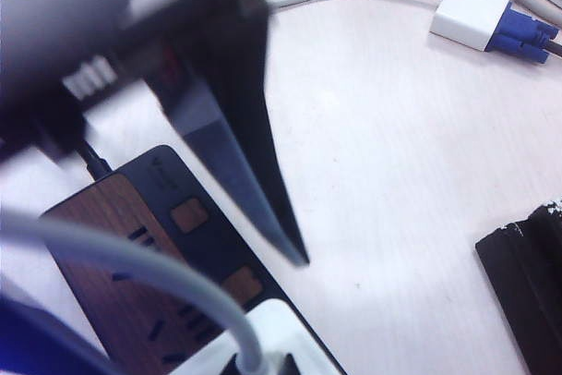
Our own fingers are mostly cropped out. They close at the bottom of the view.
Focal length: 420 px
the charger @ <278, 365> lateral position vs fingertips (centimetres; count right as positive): 0.4
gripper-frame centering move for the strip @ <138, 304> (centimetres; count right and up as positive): -5.6, -3.9
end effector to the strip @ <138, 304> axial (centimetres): 5.9
